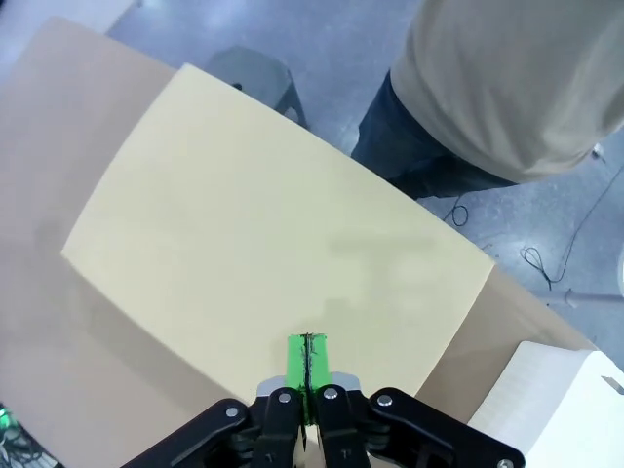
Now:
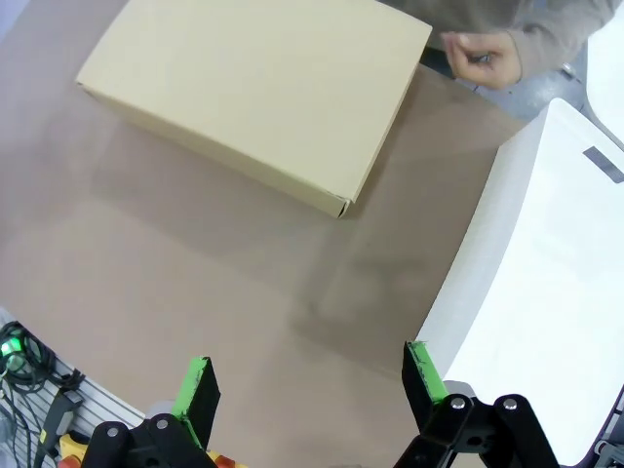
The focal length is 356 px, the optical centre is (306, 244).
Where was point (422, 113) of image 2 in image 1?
hidden
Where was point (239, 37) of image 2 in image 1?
[248, 256]
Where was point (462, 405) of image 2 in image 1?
on the gripper
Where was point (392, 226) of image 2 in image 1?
hidden
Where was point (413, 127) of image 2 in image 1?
hidden
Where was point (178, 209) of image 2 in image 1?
[174, 363]
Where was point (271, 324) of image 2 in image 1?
out of view
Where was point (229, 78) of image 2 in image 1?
[234, 312]
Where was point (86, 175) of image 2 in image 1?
[78, 289]
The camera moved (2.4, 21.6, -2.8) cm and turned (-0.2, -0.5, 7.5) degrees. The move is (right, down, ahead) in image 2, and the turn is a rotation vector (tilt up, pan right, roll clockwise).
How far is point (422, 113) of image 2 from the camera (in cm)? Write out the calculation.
Match in image 1: hidden, so can't triangulate
Depth ≈ 38.8 cm
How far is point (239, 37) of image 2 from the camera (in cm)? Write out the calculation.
Match in image 1: (248, 256)
Lens distortion: too large to triangulate
Depth ≈ 30.4 cm
